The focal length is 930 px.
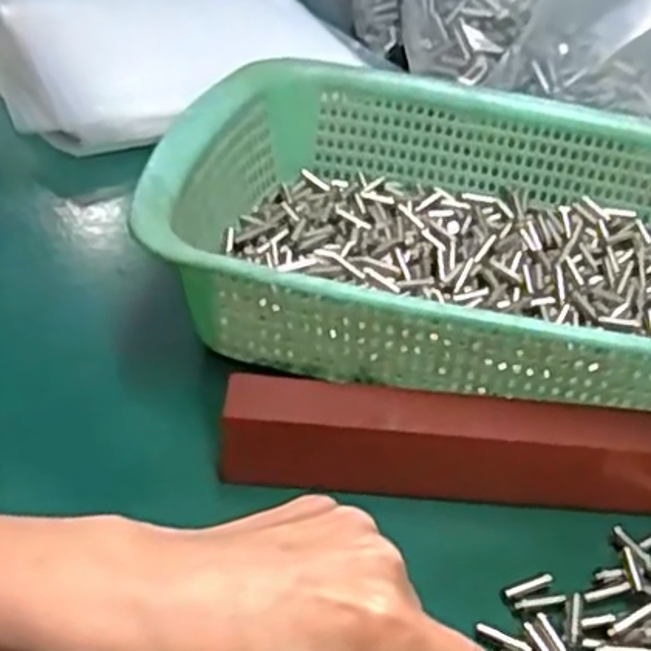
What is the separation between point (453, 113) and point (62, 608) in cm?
36.9

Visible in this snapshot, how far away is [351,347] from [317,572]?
0.14m

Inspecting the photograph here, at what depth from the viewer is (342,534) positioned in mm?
291

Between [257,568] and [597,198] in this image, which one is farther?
[597,198]

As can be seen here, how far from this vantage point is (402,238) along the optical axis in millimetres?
499

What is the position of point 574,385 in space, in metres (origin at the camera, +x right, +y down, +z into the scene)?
(0.106, 0.026, 0.384)

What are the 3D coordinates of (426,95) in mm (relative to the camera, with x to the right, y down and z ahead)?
(59, -131, 539)

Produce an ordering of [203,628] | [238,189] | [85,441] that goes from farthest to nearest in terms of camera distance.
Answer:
[238,189] > [85,441] > [203,628]

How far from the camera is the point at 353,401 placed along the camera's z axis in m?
0.37

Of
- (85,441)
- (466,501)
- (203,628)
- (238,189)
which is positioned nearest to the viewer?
(203,628)

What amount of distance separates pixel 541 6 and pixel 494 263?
0.16 m

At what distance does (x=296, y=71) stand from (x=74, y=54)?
173 mm

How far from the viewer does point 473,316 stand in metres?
0.36

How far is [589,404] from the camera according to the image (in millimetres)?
386

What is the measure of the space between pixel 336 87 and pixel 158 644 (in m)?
0.36

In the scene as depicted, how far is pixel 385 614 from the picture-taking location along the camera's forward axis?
268mm

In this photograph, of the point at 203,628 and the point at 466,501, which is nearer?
the point at 203,628

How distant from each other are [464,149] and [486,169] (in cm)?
1.7

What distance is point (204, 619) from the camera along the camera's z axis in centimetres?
27.0

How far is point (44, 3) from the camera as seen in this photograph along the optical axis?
2.073 feet

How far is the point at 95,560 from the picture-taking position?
0.28 m

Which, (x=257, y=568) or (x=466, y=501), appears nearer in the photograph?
(x=257, y=568)

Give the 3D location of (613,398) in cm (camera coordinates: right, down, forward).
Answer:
(12.2, 3.1, 38.3)
